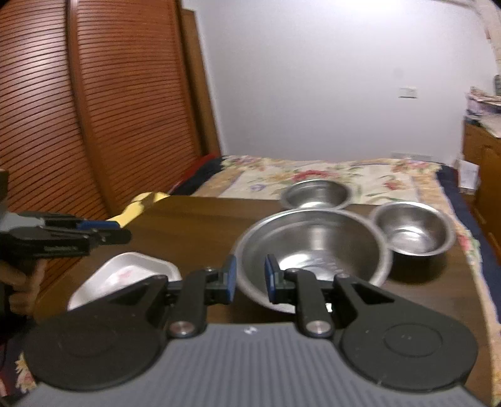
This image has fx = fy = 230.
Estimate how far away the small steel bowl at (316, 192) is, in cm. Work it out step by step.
Actual size ~ 12.7 cm
Opposite edges: (280, 194), (352, 193)
Apparent size = sqrt((352 - 280)**2 + (194 - 193)**2) = 72 px
Depth = focal length * actual size / apparent size = 230 * 12.7 / 72 = 40.6 cm
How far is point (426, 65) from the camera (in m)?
1.253
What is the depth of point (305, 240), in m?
0.308
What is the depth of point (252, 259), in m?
0.280
